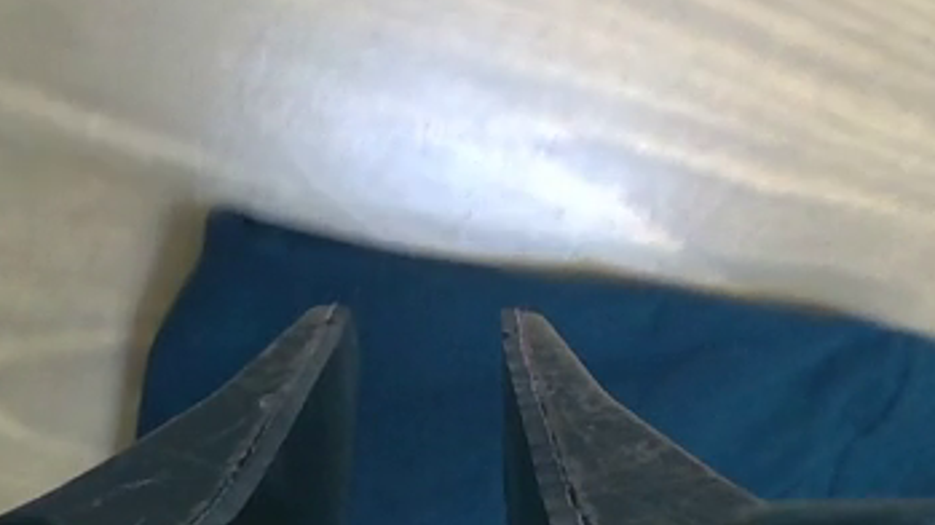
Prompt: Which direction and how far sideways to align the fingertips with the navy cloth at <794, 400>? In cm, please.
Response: 9.8 right

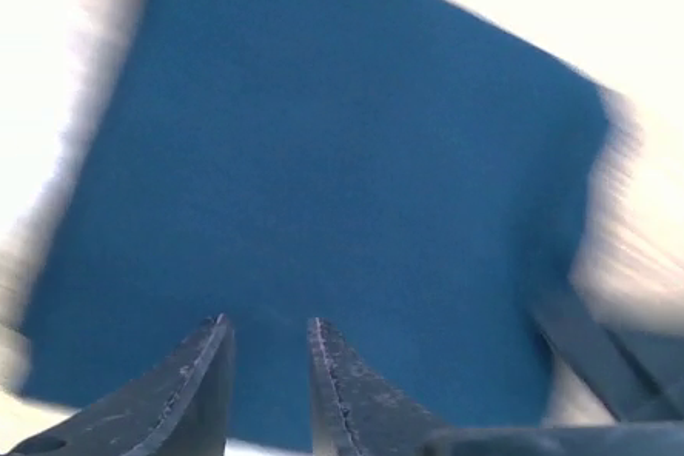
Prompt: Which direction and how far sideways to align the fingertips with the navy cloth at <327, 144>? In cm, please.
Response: 2.2 right

